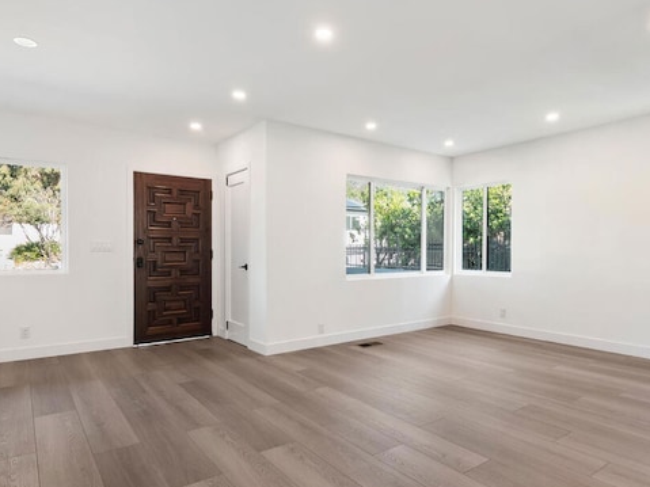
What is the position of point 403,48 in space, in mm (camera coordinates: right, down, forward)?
(593, -1456, 3206)

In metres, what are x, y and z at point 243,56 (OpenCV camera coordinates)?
(-0.62, -1.45, 3.41)

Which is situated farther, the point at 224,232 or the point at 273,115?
the point at 224,232

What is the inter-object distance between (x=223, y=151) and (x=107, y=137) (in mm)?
1389

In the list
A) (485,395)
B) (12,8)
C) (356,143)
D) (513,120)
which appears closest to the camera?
(12,8)

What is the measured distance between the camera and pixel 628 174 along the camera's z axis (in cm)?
472

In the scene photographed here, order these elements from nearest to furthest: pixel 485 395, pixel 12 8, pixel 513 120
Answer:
pixel 12 8, pixel 485 395, pixel 513 120

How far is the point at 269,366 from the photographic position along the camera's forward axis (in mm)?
4472

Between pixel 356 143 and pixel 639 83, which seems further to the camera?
pixel 356 143

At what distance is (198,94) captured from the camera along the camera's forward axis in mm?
4227

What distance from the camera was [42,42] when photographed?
128 inches

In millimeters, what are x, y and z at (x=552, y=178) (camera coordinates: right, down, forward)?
(3003, -857, 5490)

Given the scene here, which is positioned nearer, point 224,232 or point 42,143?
point 42,143

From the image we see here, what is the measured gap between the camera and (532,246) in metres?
5.71

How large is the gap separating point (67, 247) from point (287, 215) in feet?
8.48

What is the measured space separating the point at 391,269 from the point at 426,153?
1.88 metres

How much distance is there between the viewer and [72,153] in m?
5.23

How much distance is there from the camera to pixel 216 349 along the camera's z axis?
17.5ft

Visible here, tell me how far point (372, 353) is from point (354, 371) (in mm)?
766

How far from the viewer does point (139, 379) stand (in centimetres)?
414

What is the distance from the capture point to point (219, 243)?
615cm

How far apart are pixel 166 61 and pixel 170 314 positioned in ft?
11.0

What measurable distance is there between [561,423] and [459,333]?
127 inches
